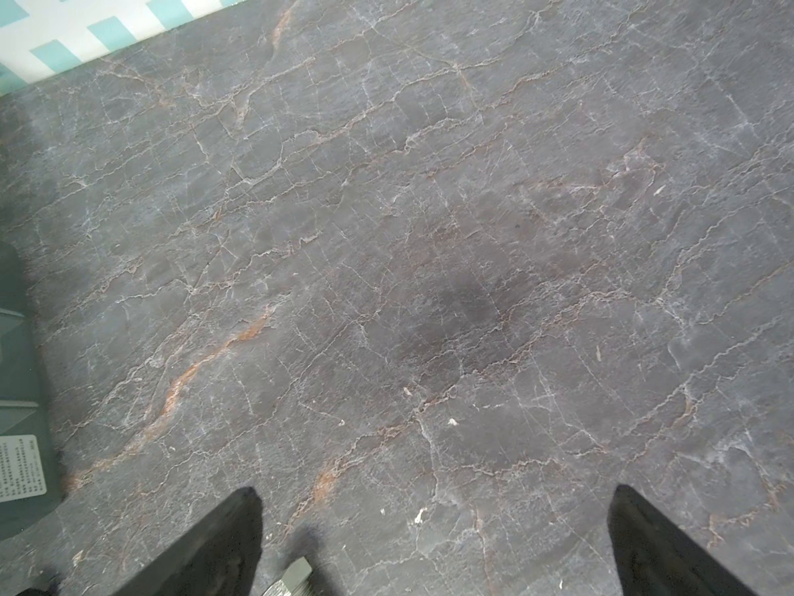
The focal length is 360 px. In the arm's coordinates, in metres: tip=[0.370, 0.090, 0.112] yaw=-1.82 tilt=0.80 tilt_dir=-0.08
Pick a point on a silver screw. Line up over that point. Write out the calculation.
Silver screw: at (289, 594)
Going straight down, the gripper lands at: (463, 473)
Error right in the image ≈ -0.082 m
Error up in the image ≈ -0.049 m
Image right, in the arm's axes = (cos(yaw), sin(yaw)) = (cos(-1.82), sin(-1.82)) = (-0.247, -0.969)
Image up, in the arm's axes = (-sin(yaw), cos(yaw)) = (0.969, -0.247)
Move = error right * image right + error up * image up = -0.082 * (-0.247, -0.969) + (-0.049) * (0.969, -0.247) = (-0.027, 0.092) m
New position = tip + move = (0.370, 0.090) + (-0.027, 0.092) = (0.343, 0.182) m
Length of the move = sqrt((-0.027)^2 + 0.092^2) = 0.096 m
Lined up before moving (within 0.02 m)? 0.096 >= 0.02, so no
